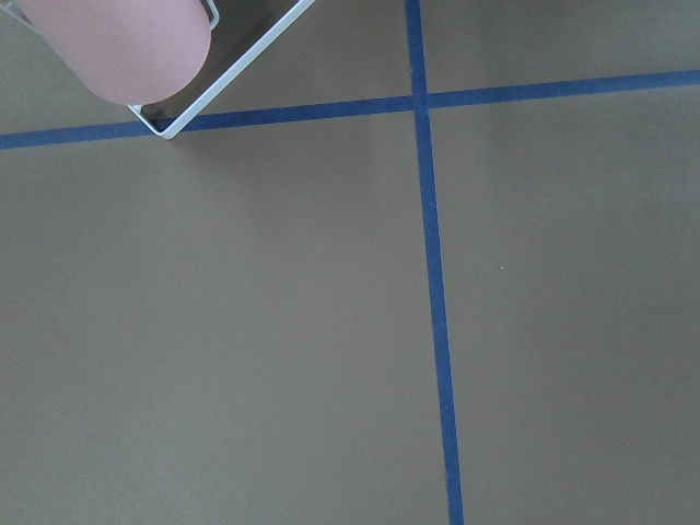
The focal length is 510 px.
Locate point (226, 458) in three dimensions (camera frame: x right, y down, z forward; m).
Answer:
(-0.086, 0.136, 0.356)

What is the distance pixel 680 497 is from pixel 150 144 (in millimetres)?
446

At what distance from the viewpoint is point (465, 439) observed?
35.6 centimetres

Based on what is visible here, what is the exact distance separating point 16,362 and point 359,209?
26.2 cm

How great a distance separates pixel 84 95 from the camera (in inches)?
13.59

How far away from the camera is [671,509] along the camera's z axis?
35.8 centimetres

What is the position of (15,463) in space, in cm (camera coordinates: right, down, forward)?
(-23.6, 14.0, 35.6)

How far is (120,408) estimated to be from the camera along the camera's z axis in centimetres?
35.5

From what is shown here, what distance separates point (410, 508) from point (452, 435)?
0.194 feet

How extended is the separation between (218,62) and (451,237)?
0.649 ft

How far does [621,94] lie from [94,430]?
432 millimetres

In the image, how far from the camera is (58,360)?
0.353m

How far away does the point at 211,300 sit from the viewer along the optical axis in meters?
0.351

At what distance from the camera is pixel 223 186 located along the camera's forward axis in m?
0.348

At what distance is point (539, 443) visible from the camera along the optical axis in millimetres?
356

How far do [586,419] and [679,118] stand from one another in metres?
0.217

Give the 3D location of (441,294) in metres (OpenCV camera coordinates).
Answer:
(0.063, 0.021, 0.351)

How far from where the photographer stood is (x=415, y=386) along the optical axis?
354 millimetres
